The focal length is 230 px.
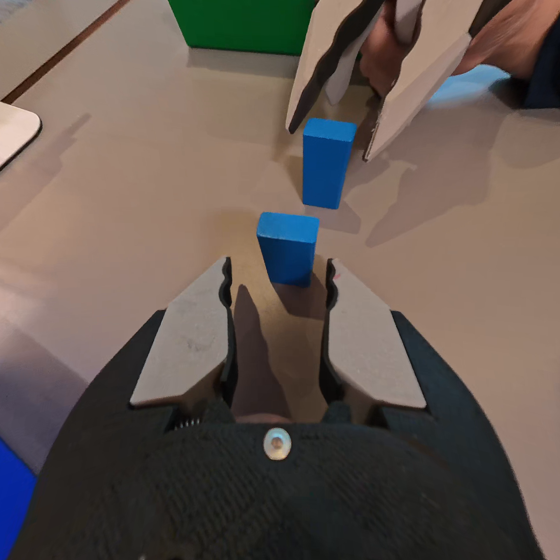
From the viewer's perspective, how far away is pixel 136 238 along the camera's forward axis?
193 mm

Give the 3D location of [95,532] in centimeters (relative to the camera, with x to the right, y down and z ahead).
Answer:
(-3.0, 4.2, 3.9)

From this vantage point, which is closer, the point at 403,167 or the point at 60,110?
the point at 403,167

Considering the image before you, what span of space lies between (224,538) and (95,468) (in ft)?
0.10

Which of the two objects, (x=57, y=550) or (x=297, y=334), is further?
(x=297, y=334)

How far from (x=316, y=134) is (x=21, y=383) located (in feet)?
0.82

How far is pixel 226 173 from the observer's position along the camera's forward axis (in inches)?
8.30

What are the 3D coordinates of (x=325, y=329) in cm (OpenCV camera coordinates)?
(1.6, 1.8, 8.4)

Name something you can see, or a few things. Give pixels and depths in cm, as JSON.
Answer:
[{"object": "green bin", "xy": [242, 24], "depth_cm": 25.0}]

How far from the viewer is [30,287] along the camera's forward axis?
184 millimetres

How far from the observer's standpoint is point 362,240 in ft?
0.58

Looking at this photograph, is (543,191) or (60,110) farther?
(60,110)

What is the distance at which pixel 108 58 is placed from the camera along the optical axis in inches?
11.59

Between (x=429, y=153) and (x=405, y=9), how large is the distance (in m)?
0.09

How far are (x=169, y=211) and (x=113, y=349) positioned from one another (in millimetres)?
115

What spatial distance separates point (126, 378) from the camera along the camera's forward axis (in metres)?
0.07

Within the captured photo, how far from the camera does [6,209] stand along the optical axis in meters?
0.22

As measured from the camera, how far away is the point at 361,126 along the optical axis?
21.7 cm
